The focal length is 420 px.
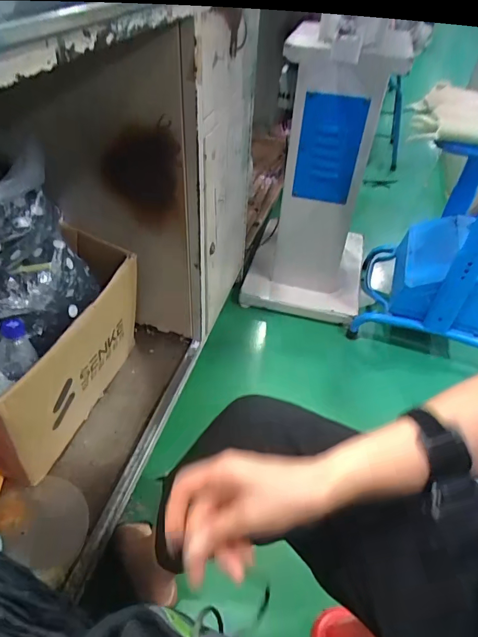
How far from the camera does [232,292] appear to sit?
1334 millimetres

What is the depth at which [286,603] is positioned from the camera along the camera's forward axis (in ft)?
2.423

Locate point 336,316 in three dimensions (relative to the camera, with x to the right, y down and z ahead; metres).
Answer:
(0.298, -0.007, 1.266)

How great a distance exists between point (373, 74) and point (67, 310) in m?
0.832

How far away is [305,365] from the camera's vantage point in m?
1.299

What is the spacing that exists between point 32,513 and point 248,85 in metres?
1.036

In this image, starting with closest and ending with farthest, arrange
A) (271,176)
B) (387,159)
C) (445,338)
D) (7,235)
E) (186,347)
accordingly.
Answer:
(7,235) → (186,347) → (445,338) → (271,176) → (387,159)

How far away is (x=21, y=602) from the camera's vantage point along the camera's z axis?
0.337 m

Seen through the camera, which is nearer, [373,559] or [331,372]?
[373,559]

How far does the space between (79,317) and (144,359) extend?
297 mm

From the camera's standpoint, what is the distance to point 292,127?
3.582ft

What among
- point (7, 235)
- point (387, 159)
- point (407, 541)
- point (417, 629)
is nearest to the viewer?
point (417, 629)

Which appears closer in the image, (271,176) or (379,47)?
(379,47)

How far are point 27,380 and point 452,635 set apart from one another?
0.587m

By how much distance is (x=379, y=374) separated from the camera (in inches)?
49.51

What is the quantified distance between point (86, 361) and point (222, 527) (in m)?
0.555

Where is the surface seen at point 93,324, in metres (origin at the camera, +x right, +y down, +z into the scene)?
(-0.271, 0.011, 0.776)

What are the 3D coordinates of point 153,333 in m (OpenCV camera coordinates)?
(-0.218, 0.039, 1.057)

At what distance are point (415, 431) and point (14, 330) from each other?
22.19 inches

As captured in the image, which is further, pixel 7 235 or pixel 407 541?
pixel 7 235

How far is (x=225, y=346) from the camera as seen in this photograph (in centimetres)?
127.0

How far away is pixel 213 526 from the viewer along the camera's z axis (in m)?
0.318

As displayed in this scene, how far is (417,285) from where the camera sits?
1.178m
